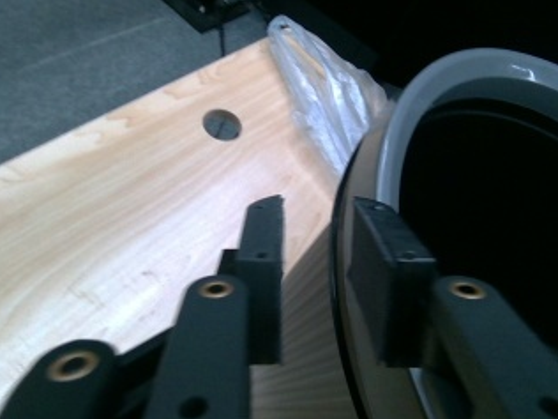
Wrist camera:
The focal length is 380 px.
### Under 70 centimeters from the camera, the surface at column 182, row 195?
yep

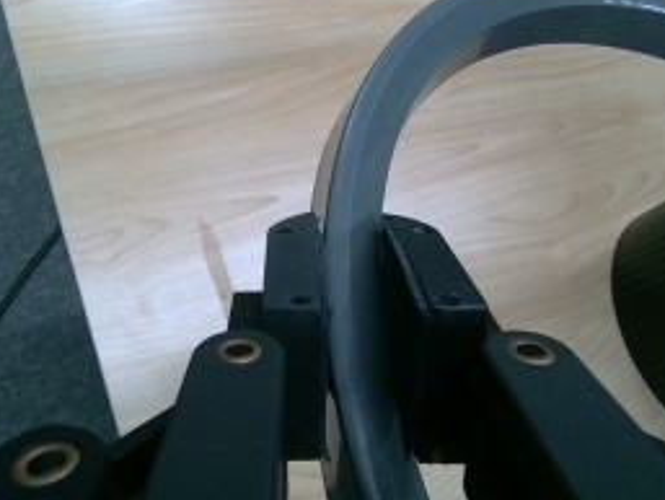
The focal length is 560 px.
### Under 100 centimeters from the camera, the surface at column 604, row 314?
yep

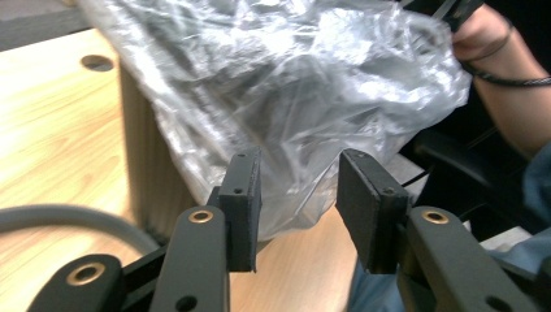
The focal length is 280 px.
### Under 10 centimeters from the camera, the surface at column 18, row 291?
nope

